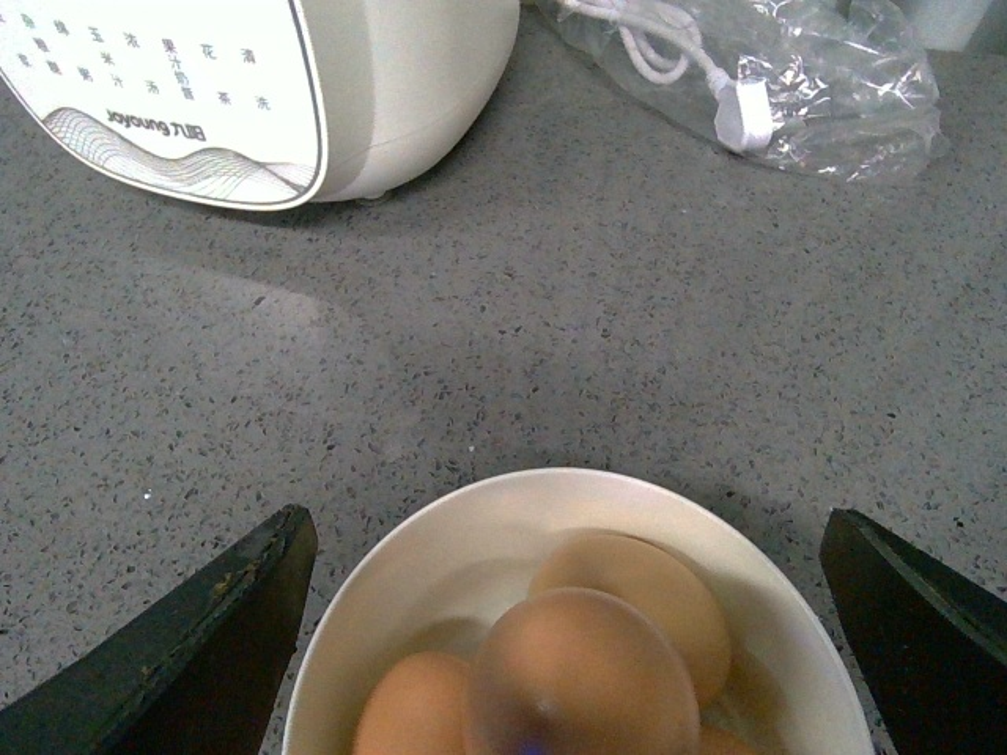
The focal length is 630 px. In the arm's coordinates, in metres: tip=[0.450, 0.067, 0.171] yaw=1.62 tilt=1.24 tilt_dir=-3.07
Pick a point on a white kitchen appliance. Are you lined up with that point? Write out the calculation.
White kitchen appliance: pixel (228, 103)
Going straight down, the gripper lands at: (546, 691)
Error right in the image ≈ -0.111 m
Error up in the image ≈ 0.174 m
Image right, in the arm's axes = (cos(yaw), sin(yaw)) = (cos(1.62), sin(1.62)) = (-0.049, 0.999)
Image up, in the arm's axes = (-sin(yaw), cos(yaw)) = (-0.999, -0.049)
Move = error right * image right + error up * image up = -0.111 * (-0.049, 0.999) + 0.174 * (-0.999, -0.049) = (-0.168, -0.119) m
Target = tip + move = (0.450, 0.067) + (-0.168, -0.119) = (0.282, -0.052) m
Distance to move = sqrt((-0.168)^2 + (-0.119)^2) = 0.206 m
Lined up (within 0.02 m)? 0.206 >= 0.02, so no
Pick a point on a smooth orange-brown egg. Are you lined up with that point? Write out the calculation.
Smooth orange-brown egg: pixel (623, 567)
Going straight down, the gripper lands at: (546, 691)
Error right in the image ≈ 0.018 m
Error up in the image ≈ 0.015 m
Image right, in the arm's axes = (cos(yaw), sin(yaw)) = (cos(1.62), sin(1.62)) = (-0.049, 0.999)
Image up, in the arm's axes = (-sin(yaw), cos(yaw)) = (-0.999, -0.049)
Move = error right * image right + error up * image up = 0.018 * (-0.049, 0.999) + 0.015 * (-0.999, -0.049) = (-0.016, 0.017) m
Target = tip + move = (0.450, 0.067) + (-0.016, 0.017) = (0.434, 0.084) m
Distance to move = sqrt((-0.016)^2 + 0.017^2) = 0.023 m
Lined up (within 0.02 m)? 0.023 >= 0.02, so no
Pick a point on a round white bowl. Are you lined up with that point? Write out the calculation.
Round white bowl: pixel (460, 562)
Going straight down, the gripper lands at: (546, 691)
Error right in the image ≈ -0.022 m
Error up in the image ≈ 0.021 m
Image right, in the arm's axes = (cos(yaw), sin(yaw)) = (cos(1.62), sin(1.62)) = (-0.049, 0.999)
Image up, in the arm's axes = (-sin(yaw), cos(yaw)) = (-0.999, -0.049)
Move = error right * image right + error up * image up = -0.022 * (-0.049, 0.999) + 0.021 * (-0.999, -0.049) = (-0.020, -0.023) m
Target = tip + move = (0.450, 0.067) + (-0.020, -0.023) = (0.430, 0.044) m
Distance to move = sqrt((-0.020)^2 + (-0.023)^2) = 0.030 m
Lined up (within 0.02 m)? 0.030 >= 0.02, so no
